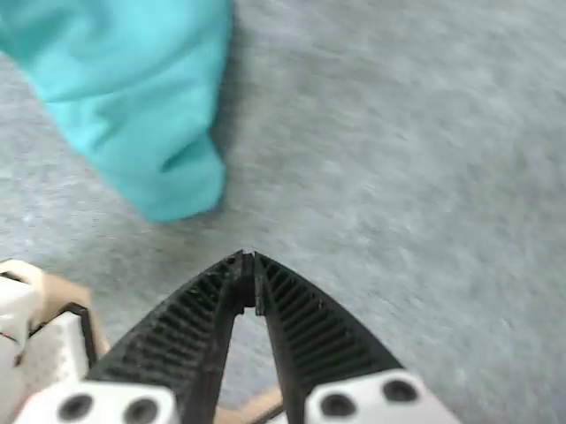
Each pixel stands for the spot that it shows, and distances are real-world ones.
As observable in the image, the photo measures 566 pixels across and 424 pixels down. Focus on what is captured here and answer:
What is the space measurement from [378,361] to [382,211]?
190mm

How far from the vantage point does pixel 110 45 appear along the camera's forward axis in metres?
0.270

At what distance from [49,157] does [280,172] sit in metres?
0.166

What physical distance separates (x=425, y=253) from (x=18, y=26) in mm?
318

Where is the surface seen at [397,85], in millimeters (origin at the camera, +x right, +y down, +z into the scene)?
(77, -77, 256)

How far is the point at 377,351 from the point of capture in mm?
89

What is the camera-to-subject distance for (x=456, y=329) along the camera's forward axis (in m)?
0.272

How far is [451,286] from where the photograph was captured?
26.9cm

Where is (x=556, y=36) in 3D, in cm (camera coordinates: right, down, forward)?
(17.1, -10.4, 24.3)

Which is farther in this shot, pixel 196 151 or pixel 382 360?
pixel 196 151

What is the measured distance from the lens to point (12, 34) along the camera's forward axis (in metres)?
0.276

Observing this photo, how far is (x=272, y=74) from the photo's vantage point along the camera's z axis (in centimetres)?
26.3

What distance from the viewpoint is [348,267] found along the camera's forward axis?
0.899 ft

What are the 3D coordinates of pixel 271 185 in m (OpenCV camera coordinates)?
(-0.004, -0.014, 0.273)

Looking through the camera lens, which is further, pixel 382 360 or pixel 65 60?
pixel 65 60

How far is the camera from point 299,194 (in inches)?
10.70

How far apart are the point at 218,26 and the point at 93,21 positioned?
84mm

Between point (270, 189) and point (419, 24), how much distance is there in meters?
0.140

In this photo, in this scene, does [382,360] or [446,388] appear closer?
[382,360]

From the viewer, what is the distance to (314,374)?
0.084m

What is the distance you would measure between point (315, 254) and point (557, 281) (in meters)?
0.158
